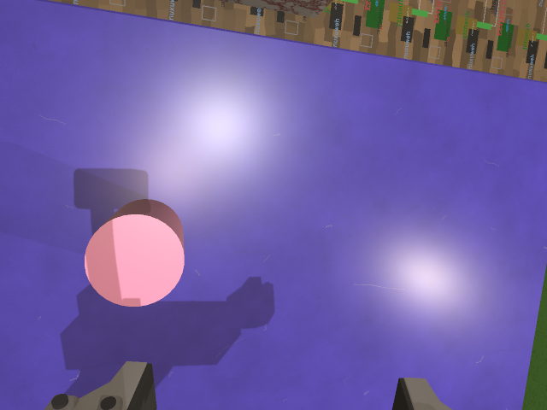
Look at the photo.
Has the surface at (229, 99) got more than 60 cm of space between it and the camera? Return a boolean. false
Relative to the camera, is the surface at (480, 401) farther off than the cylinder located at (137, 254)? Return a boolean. true
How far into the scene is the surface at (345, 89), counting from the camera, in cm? around 33 cm
